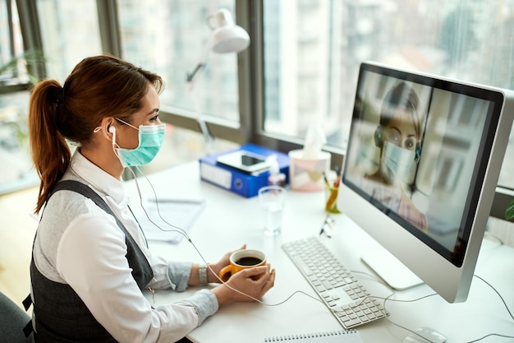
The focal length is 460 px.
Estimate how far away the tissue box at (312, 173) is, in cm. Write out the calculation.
Edge pixels: (302, 149), (302, 191)
Actual size across the line of sight: about 16.4 cm
Size in the image = 191 - 149 = 42 px
Distance = focal length * actual size / size in the image = 460 * 16.4 / 42 = 179.6 cm
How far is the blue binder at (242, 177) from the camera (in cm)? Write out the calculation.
Edge pixels: (201, 180), (287, 155)
Actual size across the line of sight: about 34.8 cm
Size in the image = sqrt((287 - 201)^2 + (180 - 155)^2) = 90 px
Distance = focal length * actual size / size in the image = 460 * 34.8 / 90 = 177.9 cm
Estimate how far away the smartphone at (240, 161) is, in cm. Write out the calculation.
Edge pixels: (221, 155), (268, 169)
Actual size across the line of sight: about 19.9 cm
Size in the image = sqrt((268 - 221)^2 + (169 - 155)^2) = 49 px
Distance = focal length * actual size / size in the image = 460 * 19.9 / 49 = 186.8 cm
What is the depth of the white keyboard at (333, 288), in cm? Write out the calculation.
Edge pixels: (298, 240), (368, 323)
Actual size across the line of sight: about 27.5 cm
Size in the image = sqrt((368 - 298)^2 + (323 - 240)^2) = 109 px
Distance = focal length * actual size / size in the image = 460 * 27.5 / 109 = 116.1 cm
